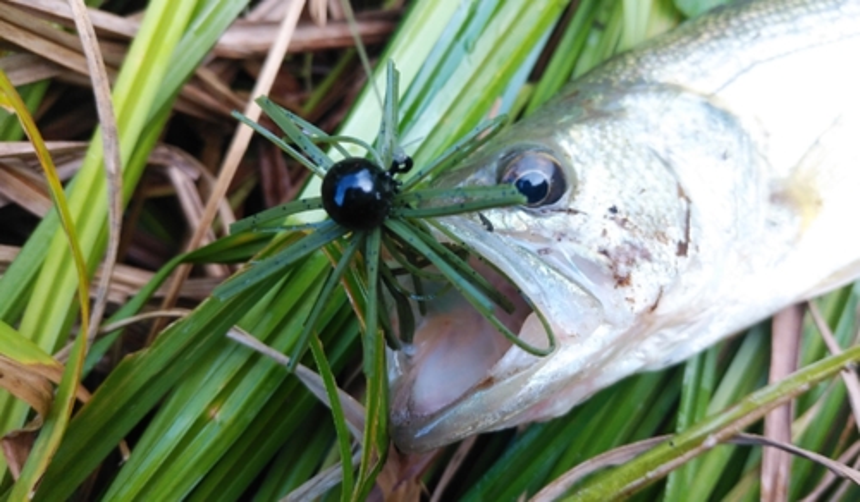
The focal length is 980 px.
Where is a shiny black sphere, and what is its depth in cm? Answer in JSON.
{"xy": [358, 193], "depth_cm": 14.6}
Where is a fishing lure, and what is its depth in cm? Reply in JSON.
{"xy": [382, 226], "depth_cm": 15.3}
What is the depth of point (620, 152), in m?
0.22
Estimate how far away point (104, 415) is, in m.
0.21
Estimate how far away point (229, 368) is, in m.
0.22
